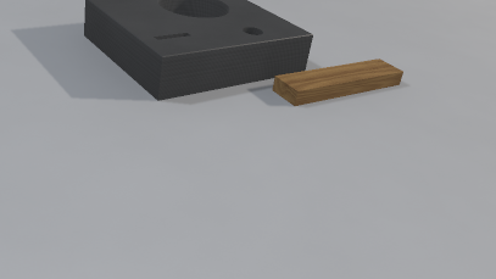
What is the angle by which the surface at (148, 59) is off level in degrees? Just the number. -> 90
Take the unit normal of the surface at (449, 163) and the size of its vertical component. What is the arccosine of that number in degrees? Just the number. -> 0
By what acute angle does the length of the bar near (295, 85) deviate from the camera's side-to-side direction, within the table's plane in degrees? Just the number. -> 36
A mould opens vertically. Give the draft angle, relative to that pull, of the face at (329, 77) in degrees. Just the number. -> 90
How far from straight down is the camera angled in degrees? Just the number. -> 60
